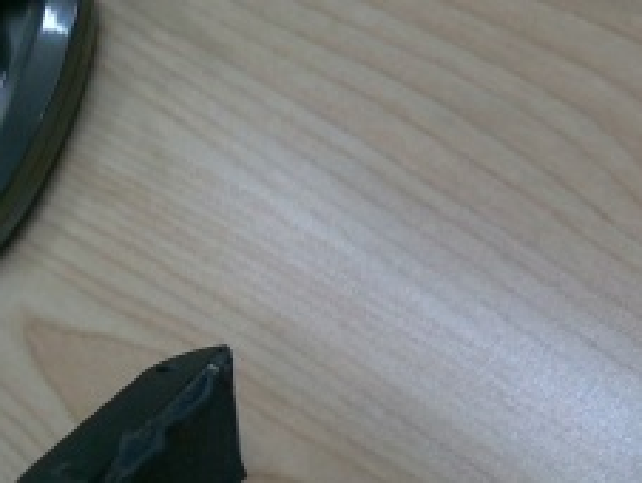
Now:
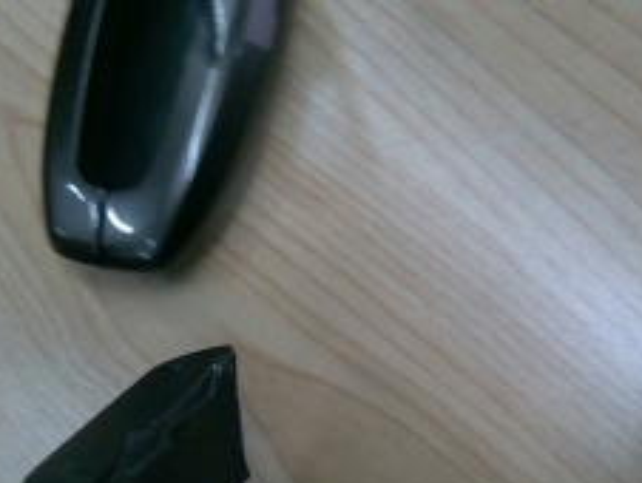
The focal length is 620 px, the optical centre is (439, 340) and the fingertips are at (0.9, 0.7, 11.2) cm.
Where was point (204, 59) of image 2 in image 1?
out of view
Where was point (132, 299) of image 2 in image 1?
out of view
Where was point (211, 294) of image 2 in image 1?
[14, 282]
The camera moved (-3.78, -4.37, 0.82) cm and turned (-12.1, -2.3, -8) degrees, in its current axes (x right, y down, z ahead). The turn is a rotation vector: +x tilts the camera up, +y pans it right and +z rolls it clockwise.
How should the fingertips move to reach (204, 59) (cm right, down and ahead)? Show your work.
Match in image 1: out of view, so can't triangulate
Depth ~ 11.1 cm
Right of the camera = (x - centre x) * depth / focal length = (204 - 439) * 11.1 / 620 = -4.2 cm
Down from the camera = (y - centre y) * depth / focal length = (59 - 340) * 11.1 / 620 = -5.0 cm
From the fingertips = (right, down, depth) - fingertips = (-4.2, -5.0, 11.1) - (0.9, 0.7, 11.2) = (-5.1, -5.7, -0.1) cm
Is that point where the fingertips would close? no
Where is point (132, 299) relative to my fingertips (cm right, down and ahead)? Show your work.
Match in image 1: out of view, so can't triangulate
Depth ~ 12.3 cm
Right of the camera = (x - centre x) * depth / focal length = (132 - 439) * 12.3 / 620 = -6.1 cm
Down from the camera = (y - centre y) * depth / focal length = (299 - 340) * 12.3 / 620 = -0.8 cm
From the fingertips = (right, down, depth) - fingertips = (-6.1, -0.8, 12.3) - (0.9, 0.7, 11.2) = (-7.0, -1.5, 1.1) cm
Is that point where the fingertips would close? no
